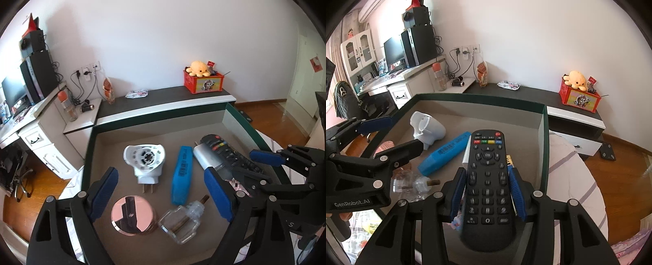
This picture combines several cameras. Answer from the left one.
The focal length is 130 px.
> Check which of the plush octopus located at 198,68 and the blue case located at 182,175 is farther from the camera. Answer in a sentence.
Of the plush octopus located at 198,68 and the blue case located at 182,175, the one farther from the camera is the plush octopus.
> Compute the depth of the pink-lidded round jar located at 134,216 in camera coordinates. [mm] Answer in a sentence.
The pink-lidded round jar located at 134,216 is at a depth of 105 millimeters.
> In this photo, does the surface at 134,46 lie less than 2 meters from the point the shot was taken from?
yes
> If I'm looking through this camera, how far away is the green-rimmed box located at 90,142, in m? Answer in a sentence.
The estimated depth of the green-rimmed box located at 90,142 from the camera is 0.186 meters.
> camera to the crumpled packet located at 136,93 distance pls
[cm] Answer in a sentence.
The depth of the crumpled packet located at 136,93 is 104.8 centimeters.
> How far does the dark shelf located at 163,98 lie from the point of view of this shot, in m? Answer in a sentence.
From where the picture was taken, the dark shelf located at 163,98 is about 0.999 meters away.
